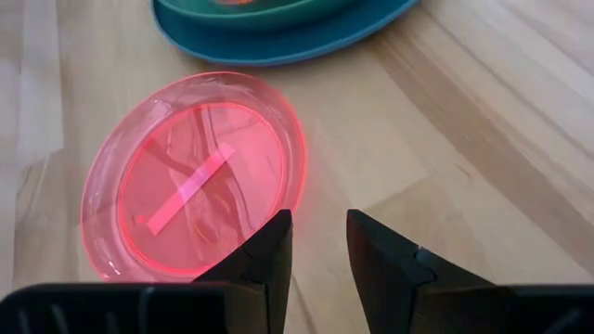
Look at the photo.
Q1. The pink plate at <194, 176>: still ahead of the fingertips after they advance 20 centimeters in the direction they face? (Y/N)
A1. N

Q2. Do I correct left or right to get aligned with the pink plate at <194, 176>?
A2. left

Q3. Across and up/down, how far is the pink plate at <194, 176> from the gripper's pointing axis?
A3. left by 7.8 centimeters / down by 2.1 centimeters

